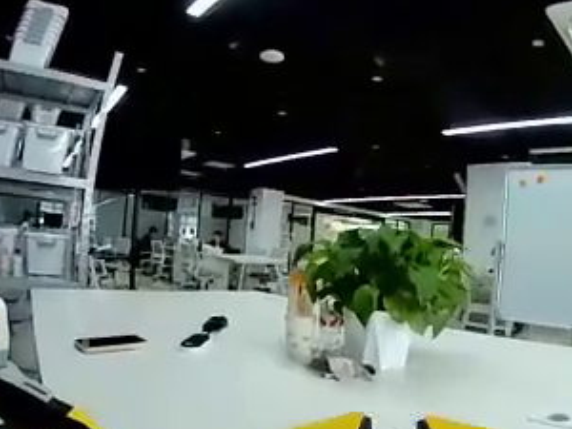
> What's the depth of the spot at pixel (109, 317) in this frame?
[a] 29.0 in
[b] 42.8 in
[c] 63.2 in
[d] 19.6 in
b
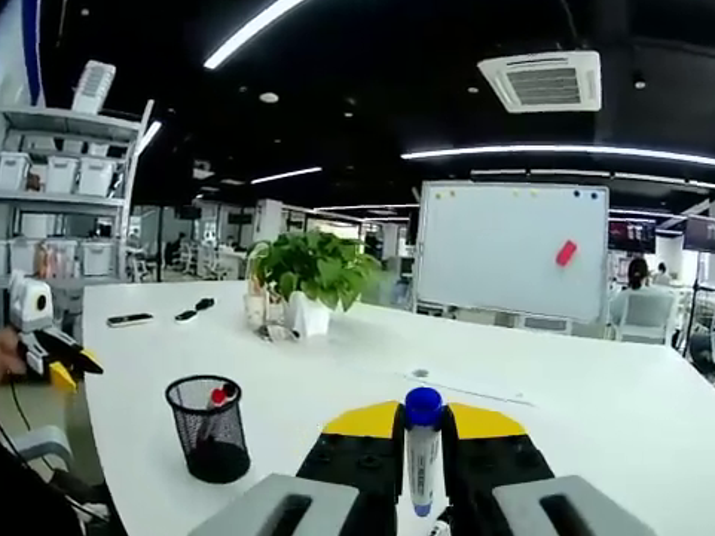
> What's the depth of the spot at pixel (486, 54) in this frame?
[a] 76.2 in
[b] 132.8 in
a
